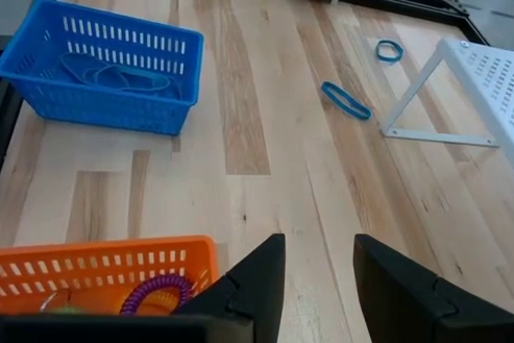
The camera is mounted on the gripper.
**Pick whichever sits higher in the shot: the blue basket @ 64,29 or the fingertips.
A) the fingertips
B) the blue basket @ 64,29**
B

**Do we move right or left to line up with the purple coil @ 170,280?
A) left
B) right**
A

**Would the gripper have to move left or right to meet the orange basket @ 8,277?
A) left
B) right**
A

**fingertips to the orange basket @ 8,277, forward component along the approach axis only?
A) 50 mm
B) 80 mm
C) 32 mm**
B

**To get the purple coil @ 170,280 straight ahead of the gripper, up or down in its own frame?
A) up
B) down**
B

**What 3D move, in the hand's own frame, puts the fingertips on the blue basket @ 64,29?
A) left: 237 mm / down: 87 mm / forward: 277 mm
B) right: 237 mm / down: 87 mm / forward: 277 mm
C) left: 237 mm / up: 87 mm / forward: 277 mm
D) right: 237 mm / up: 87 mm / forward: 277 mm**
C

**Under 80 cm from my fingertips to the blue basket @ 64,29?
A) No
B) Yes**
B

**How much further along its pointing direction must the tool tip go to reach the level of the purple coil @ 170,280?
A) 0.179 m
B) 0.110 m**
B

